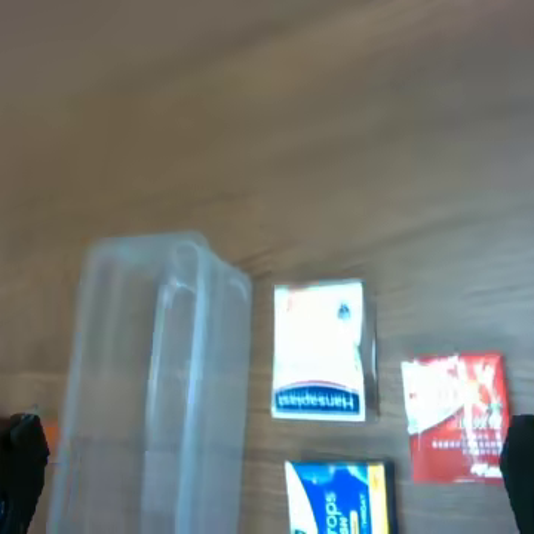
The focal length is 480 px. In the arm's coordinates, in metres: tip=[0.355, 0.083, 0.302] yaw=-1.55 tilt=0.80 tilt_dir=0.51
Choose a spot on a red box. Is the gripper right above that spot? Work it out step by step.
Red box: pixel (454, 384)
Going straight down, the gripper lands at: (445, 405)
Gap right in the image ≈ 0.007 m
Gap up in the image ≈ 0.015 m
Image right, in the arm's axes = (cos(yaw), sin(yaw)) = (cos(-1.55), sin(-1.55)) = (0.021, -1.000)
Image up, in the arm's axes = (-sin(yaw), cos(yaw)) = (1.000, 0.021)
Move = gap right · image right + gap up · image up = 0.007 · (0.021, -1.000) + 0.015 · (1.000, 0.021) = (0.015, -0.007) m
Goal = tip + move = (0.355, 0.083) + (0.015, -0.007) = (0.370, 0.076) m
Distance to move = √(0.015² + (-0.007)²) = 0.017 m
Lined up (within 0.02 m)? 0.017 < 0.02, so yes
